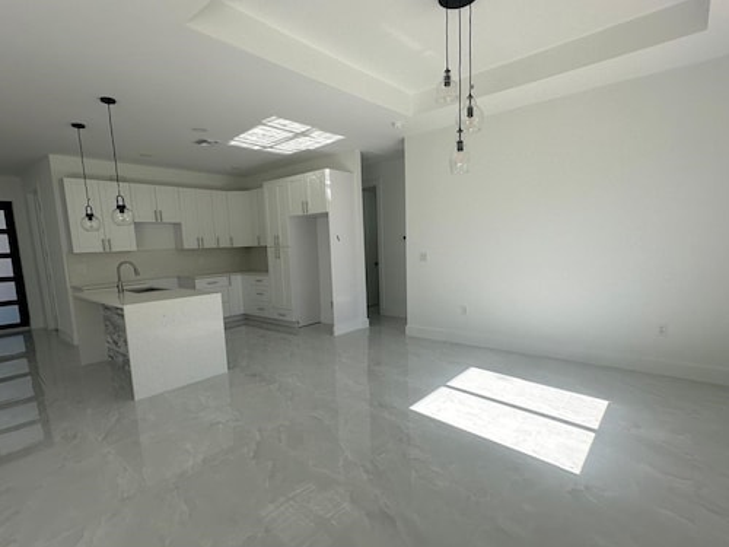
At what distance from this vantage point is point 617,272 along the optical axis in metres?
3.59

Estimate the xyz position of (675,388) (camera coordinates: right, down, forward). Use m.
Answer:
(2.69, 1.01, 3.13)

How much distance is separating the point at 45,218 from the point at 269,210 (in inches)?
133

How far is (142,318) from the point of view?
3.29m

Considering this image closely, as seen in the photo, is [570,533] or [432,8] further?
[432,8]

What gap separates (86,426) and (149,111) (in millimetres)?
2918

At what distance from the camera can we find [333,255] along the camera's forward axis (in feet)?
17.4

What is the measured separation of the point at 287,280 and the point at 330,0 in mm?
3963

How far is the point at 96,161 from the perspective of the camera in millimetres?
5437

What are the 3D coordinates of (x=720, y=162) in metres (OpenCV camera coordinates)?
(2.94, -0.90, 3.08)

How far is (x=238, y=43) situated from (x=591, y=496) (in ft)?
11.5

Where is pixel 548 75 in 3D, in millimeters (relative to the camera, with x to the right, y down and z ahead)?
(1601, -1709, 3273)

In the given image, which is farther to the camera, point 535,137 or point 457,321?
point 457,321

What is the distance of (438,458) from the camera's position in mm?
2234

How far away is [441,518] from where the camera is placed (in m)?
1.75

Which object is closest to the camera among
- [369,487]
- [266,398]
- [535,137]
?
[369,487]

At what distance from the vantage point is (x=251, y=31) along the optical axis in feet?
8.77

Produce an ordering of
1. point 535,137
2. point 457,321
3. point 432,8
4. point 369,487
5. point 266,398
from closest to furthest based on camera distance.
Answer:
point 369,487 < point 432,8 < point 266,398 < point 535,137 < point 457,321

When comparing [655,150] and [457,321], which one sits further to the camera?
[457,321]

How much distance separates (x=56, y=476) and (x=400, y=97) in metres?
4.27

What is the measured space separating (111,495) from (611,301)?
4.33 meters

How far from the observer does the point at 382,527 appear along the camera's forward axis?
1.70 m

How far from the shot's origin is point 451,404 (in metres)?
2.97
